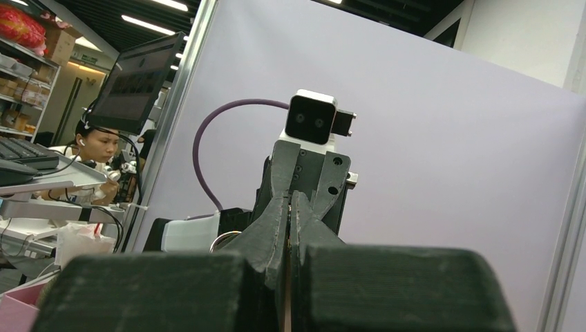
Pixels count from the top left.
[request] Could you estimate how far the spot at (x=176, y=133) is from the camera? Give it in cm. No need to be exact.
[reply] 68
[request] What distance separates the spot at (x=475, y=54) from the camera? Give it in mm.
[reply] 1775
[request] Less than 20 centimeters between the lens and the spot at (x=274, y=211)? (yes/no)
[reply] yes
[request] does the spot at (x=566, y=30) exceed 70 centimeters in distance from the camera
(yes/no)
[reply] yes
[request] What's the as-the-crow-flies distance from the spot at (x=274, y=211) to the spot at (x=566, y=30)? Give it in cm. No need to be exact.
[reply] 165
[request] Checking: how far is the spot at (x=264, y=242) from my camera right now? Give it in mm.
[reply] 84
